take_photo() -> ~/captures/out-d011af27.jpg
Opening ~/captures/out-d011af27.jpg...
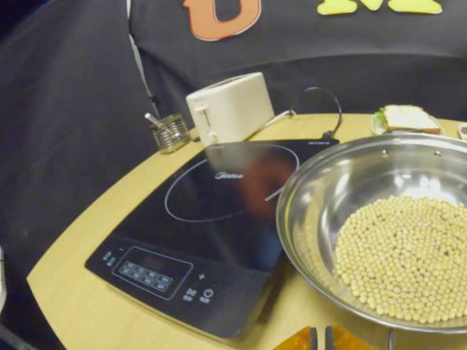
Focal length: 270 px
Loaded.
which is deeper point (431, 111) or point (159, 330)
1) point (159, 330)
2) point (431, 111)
2
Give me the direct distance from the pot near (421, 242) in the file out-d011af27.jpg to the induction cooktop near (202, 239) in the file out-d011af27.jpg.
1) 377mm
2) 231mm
2
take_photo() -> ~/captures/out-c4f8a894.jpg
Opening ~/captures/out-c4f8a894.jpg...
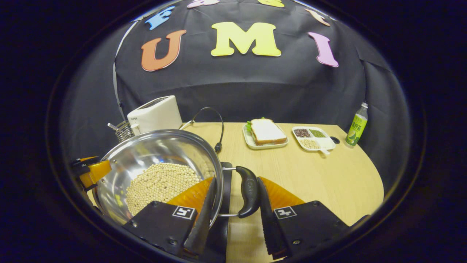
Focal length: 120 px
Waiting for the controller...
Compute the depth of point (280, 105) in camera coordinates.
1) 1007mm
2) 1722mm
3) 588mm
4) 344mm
3
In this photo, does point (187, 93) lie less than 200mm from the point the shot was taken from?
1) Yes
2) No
2
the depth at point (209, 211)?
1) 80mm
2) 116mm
1
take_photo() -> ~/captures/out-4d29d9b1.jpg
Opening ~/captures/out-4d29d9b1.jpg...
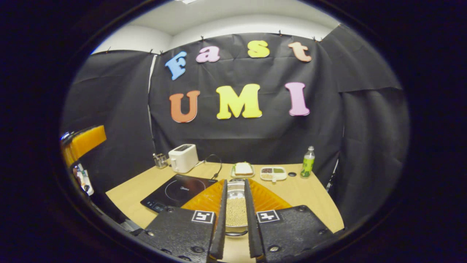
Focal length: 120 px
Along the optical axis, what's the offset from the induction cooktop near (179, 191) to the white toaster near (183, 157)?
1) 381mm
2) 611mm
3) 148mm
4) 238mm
4
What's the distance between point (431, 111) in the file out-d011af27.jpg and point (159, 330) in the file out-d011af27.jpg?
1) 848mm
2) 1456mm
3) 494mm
1
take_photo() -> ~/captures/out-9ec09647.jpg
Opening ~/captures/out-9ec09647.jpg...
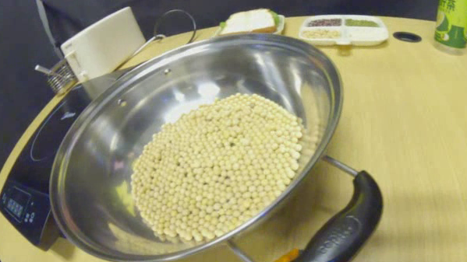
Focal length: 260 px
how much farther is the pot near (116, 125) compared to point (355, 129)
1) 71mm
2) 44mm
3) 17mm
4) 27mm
1
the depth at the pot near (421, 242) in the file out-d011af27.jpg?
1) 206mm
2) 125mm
1
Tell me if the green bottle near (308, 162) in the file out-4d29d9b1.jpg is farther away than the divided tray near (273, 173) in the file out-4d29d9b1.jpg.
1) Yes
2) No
2
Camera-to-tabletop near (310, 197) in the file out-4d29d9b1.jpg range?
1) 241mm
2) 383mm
2
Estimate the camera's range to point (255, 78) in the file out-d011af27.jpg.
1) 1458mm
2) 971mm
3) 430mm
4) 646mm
4
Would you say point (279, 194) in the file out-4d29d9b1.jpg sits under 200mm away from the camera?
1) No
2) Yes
1
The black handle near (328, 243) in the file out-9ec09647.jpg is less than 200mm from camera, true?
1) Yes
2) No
1
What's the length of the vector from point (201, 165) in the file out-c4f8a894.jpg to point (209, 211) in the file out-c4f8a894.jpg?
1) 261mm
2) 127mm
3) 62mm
2
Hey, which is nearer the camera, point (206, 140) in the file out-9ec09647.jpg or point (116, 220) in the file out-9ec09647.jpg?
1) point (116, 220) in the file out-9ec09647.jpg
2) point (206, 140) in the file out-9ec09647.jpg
1
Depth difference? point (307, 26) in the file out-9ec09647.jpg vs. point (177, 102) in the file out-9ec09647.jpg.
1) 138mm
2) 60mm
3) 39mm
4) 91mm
1
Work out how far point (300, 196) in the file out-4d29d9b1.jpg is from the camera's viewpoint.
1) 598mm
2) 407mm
2
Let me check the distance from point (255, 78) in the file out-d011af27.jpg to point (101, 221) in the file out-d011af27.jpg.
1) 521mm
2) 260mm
1
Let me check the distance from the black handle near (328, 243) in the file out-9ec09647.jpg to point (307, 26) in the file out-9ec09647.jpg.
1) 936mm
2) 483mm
2
